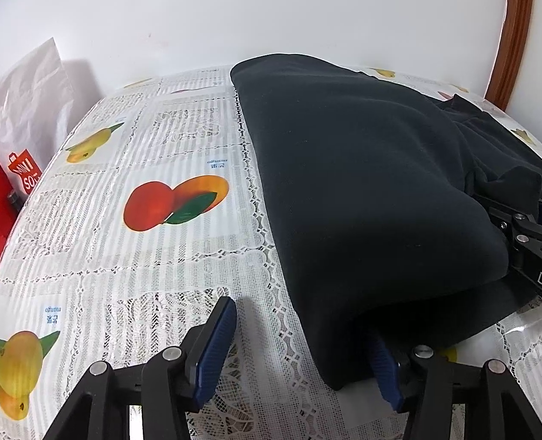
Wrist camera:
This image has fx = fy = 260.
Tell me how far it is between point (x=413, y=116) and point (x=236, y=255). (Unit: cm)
14cm.
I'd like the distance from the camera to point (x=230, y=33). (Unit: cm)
40cm.
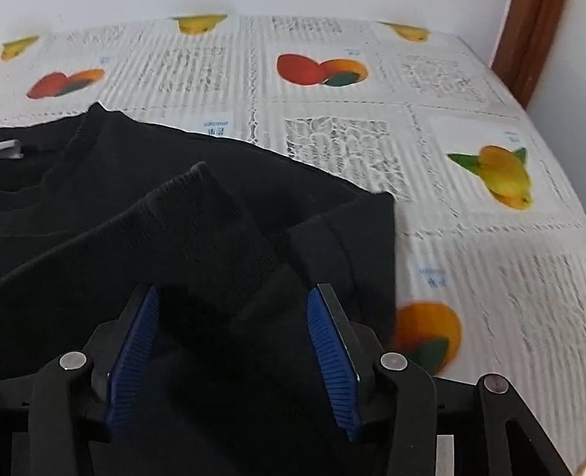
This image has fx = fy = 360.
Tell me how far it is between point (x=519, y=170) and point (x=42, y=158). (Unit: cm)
36cm.
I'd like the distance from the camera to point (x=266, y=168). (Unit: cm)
20cm.
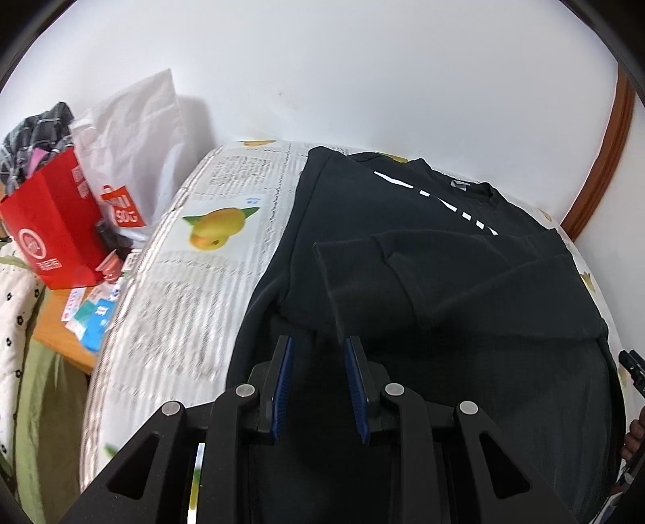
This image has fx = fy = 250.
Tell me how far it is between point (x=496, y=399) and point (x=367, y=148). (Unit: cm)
44cm.
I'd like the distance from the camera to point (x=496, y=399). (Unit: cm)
14cm.
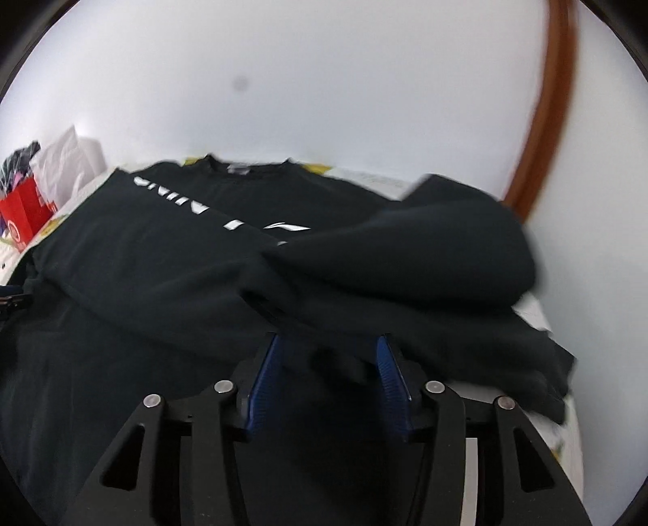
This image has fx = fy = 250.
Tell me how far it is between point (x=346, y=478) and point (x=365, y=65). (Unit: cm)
50cm.
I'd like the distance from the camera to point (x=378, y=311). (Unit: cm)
15cm.
